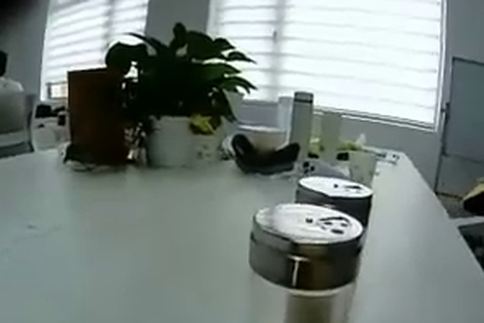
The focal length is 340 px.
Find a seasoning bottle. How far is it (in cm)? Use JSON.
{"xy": [306, 247], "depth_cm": 13.8}
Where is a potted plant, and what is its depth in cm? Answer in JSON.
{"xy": [182, 85], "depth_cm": 77.7}
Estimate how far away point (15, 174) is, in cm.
66.2
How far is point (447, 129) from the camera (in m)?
1.707
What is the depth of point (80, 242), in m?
0.376
